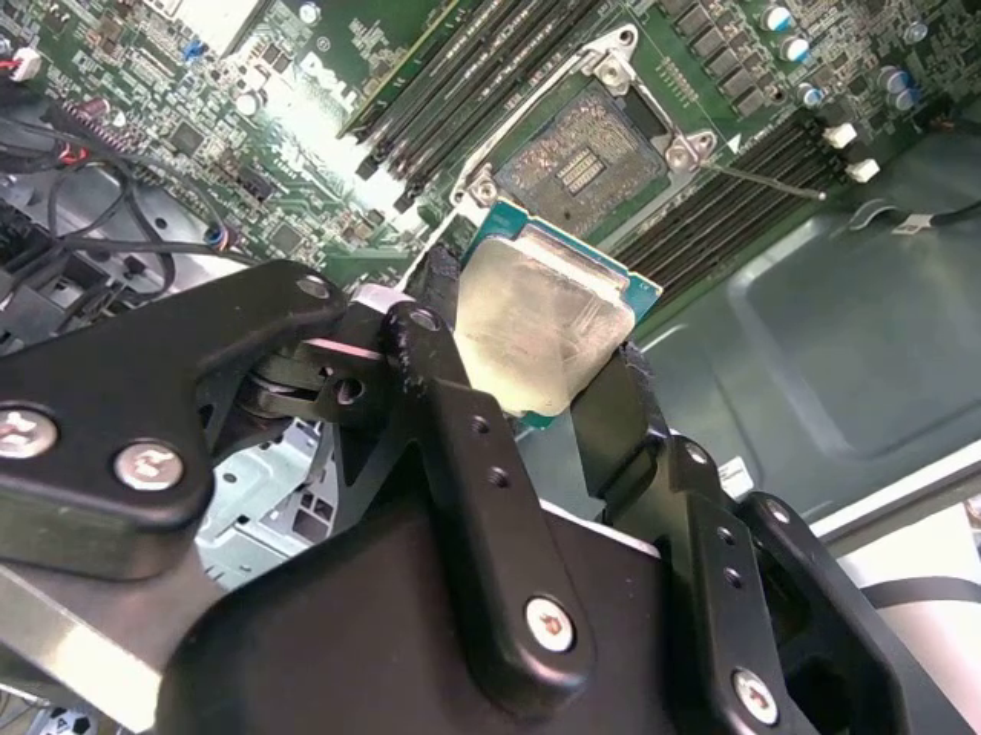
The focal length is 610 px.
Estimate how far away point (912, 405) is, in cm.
19.3
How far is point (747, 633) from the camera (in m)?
0.08
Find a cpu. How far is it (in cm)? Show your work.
Position in the image: (544, 325)
Edge pixels: (458, 276), (605, 361)
Size in pixels = sqrt((605 - 458)**2 + (361 - 276)**2) = 170 px
Actual size ~ 4.2 cm
Depth = focal length * actual size / size in pixels = 610 * 4.2 / 170 = 15.1 cm
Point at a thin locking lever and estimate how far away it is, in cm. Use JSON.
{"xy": [767, 182], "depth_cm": 26.7}
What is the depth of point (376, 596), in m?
0.06
